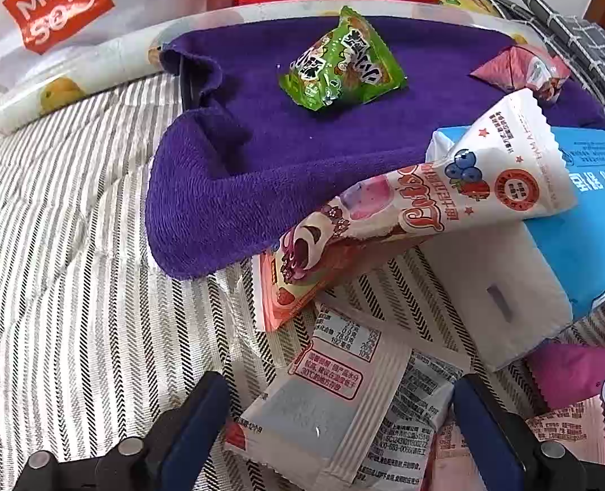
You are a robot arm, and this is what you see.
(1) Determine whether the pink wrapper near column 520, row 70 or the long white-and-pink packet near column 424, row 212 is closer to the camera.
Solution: The long white-and-pink packet, I think.
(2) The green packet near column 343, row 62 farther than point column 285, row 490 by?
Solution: The gap is 3.5 inches.
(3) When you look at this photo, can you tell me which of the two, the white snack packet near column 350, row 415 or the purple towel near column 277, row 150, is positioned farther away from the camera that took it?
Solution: It's the purple towel.
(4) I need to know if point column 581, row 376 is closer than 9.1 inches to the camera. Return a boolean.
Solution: True
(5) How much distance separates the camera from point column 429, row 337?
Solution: It's 5.1 inches away.
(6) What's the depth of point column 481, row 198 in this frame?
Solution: Somewhere near 3.5 inches.
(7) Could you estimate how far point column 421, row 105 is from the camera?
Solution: Close to 8.9 inches.
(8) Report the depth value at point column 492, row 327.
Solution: Depth: 4.4 inches.
